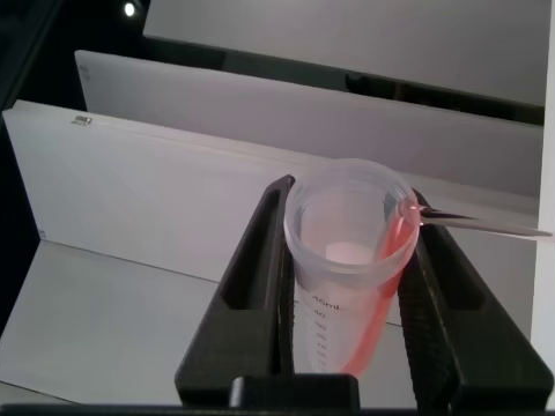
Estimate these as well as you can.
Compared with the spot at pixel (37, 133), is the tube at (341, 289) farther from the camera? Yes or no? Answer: No
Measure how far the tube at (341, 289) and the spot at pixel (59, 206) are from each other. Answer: Roughly 118.4 cm
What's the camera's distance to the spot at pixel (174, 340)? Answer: Roughly 104.2 cm
